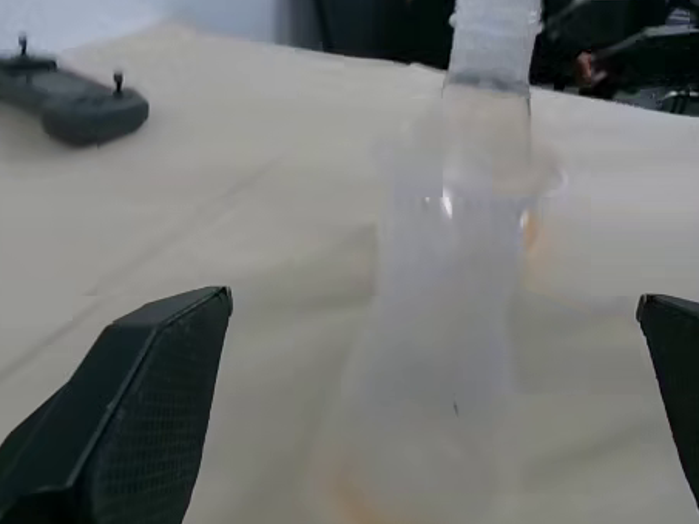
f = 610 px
| distance from camera to pixel (182,401) | 79 mm |
| pixel (675,330) camera distance | 89 mm |
| estimated depth of pixel (125,404) | 64 mm |
| closer to viewer pixel (692,449) vs pixel (62,321) | pixel (692,449) |
| line length pixel (675,330) to pixel (124,367) | 78 mm |
| pixel (124,367) range from camera | 69 mm |
| pixel (179,503) observed depth | 78 mm |
| real distance pixel (179,503) to pixel (182,401) | 13 mm |
